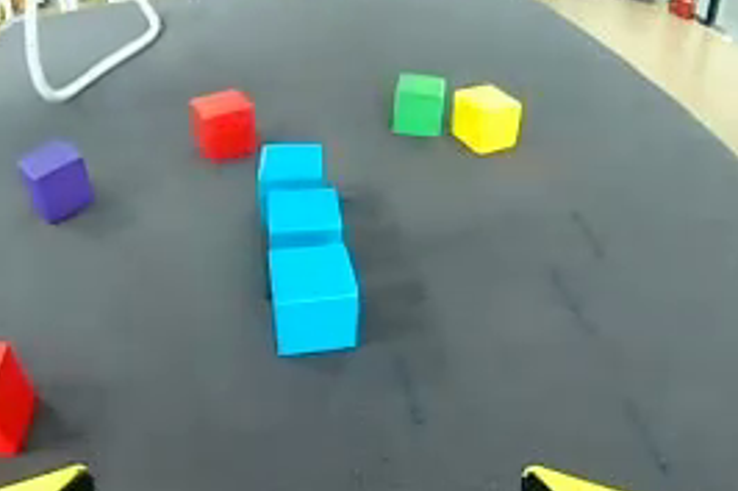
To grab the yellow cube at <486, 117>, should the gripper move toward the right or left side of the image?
Right.
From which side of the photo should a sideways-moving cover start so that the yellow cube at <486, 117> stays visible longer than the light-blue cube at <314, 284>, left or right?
Left.
